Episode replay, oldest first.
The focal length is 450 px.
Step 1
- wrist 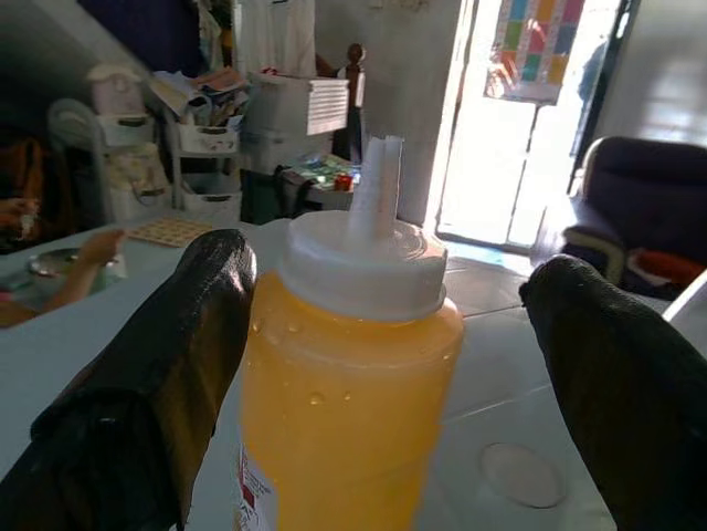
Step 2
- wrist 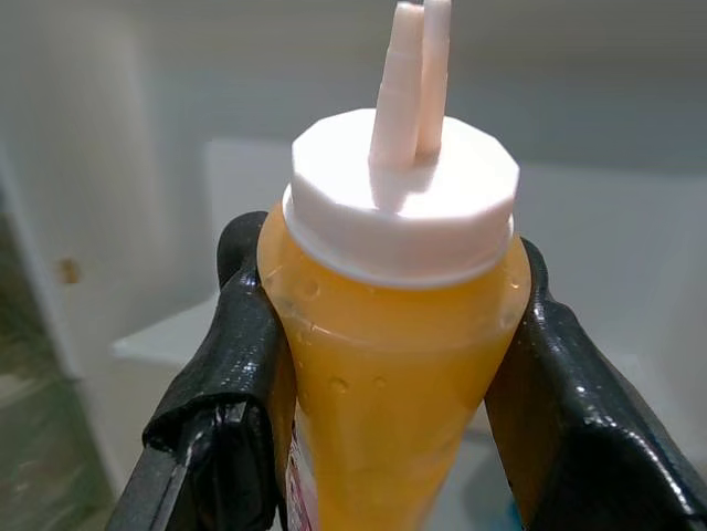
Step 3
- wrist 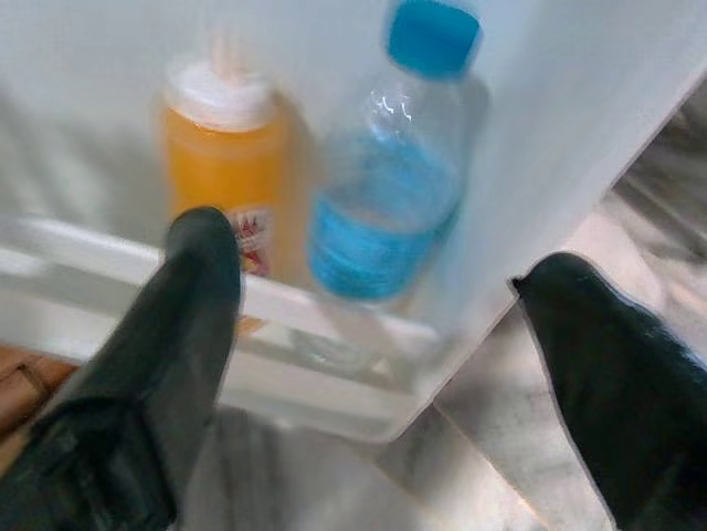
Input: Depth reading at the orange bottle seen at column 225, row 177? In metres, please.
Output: approximately 0.181 m
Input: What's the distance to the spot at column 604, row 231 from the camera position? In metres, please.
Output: approximately 0.920 m
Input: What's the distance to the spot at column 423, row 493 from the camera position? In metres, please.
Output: approximately 0.541 m
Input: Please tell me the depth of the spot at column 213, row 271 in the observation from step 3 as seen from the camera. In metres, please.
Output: approximately 0.081 m
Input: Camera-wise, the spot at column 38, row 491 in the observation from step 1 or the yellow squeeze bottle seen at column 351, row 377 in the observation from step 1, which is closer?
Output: the spot at column 38, row 491 in the observation from step 1
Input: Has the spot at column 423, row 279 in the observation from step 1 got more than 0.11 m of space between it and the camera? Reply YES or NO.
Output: NO
